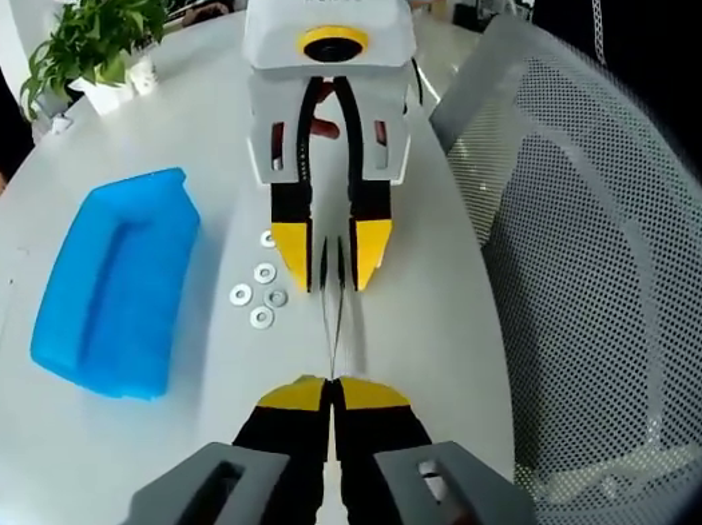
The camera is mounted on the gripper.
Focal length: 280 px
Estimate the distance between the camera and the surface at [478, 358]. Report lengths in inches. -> 6.2 in.
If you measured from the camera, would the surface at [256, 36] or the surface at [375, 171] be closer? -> The surface at [256, 36].
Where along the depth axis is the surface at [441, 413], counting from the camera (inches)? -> 5.6 in.
